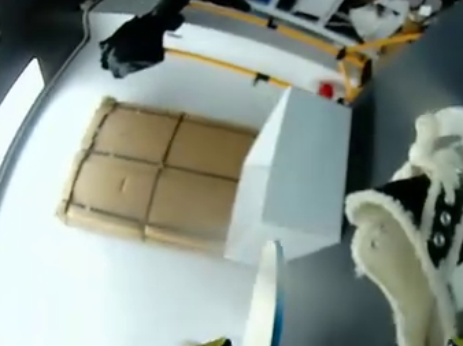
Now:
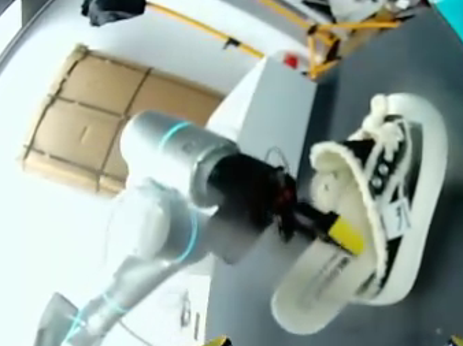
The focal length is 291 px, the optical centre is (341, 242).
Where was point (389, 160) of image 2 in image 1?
[451, 204]
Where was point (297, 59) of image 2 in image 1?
[332, 86]
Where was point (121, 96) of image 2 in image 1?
[156, 144]
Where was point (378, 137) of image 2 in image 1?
[432, 172]
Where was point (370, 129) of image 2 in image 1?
[419, 161]
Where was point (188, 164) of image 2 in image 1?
moved
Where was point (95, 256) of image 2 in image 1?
[146, 304]
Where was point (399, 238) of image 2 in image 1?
out of view
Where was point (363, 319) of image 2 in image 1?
out of view
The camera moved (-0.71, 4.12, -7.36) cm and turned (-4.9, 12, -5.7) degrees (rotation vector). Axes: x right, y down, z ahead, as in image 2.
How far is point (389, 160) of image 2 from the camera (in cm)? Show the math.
Same point in image 1: (451, 204)
Lens distortion: too large to triangulate
Depth by eye ~ 28.0 cm
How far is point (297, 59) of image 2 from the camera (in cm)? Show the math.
Same point in image 1: (332, 86)
Lens distortion: too large to triangulate
Depth by eye ~ 204.0 cm
